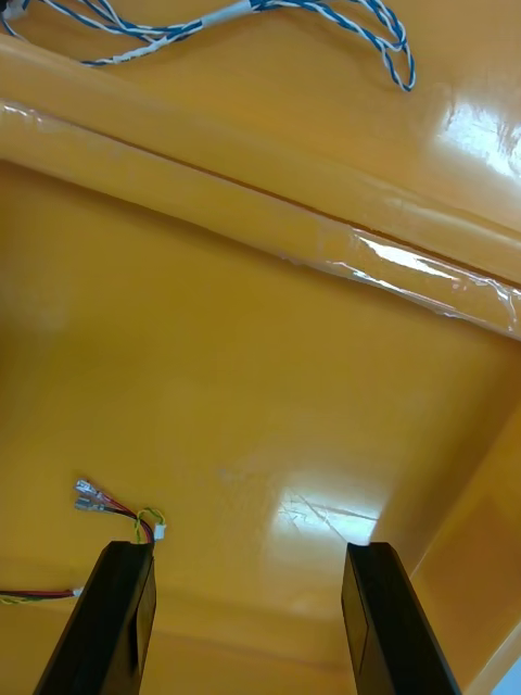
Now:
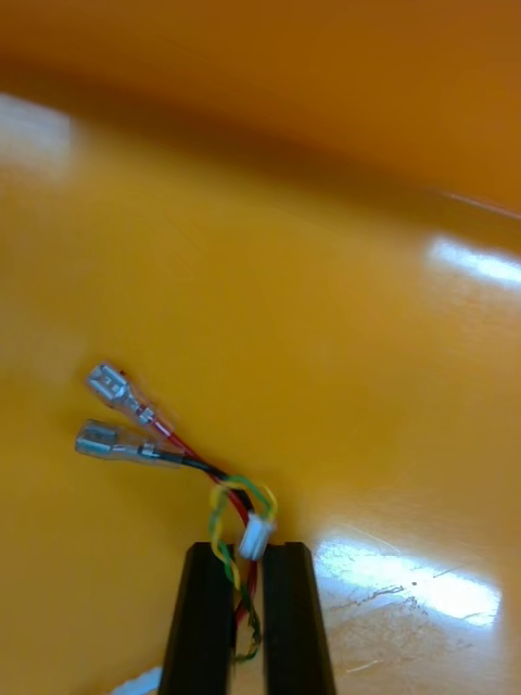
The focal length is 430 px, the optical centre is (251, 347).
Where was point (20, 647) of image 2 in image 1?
[93, 464]
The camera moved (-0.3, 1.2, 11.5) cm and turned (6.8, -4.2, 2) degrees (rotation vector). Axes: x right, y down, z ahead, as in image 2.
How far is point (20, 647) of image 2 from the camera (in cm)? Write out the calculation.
Match in image 1: (93, 464)
Lens distortion: too large to triangulate
Estimated depth ≈ 11.8 cm
